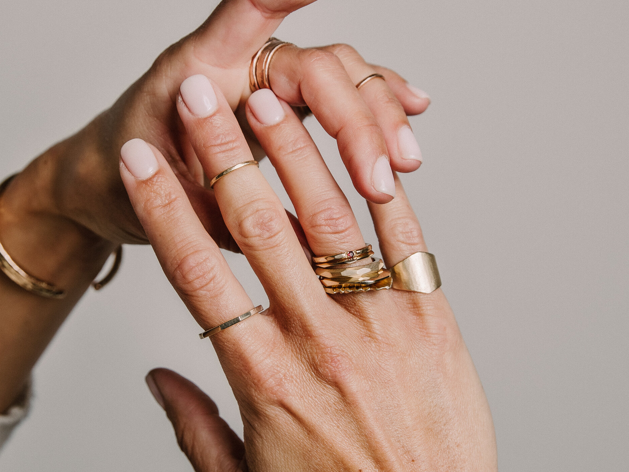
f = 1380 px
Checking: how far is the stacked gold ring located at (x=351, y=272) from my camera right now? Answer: roughly 47.4cm
